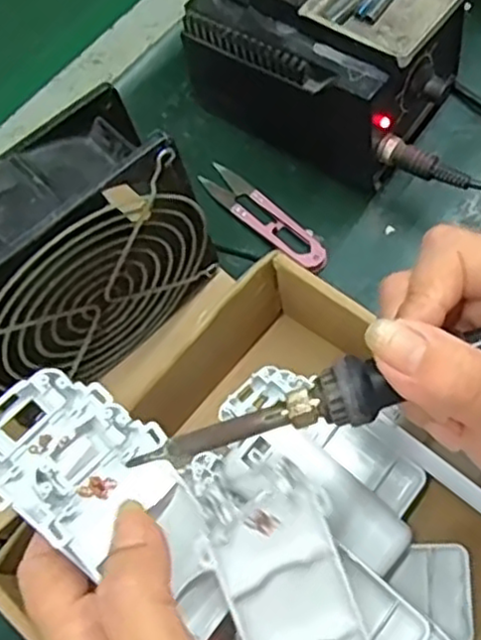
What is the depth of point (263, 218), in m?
0.439
